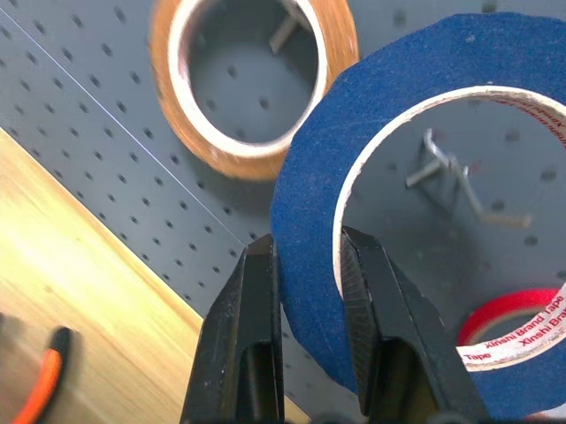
camera-to-point (554, 94) distance: 0.088 m
the metal hook seen at (468, 187) ↔ point (401, 70) distance: 0.094 m
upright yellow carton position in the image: not visible
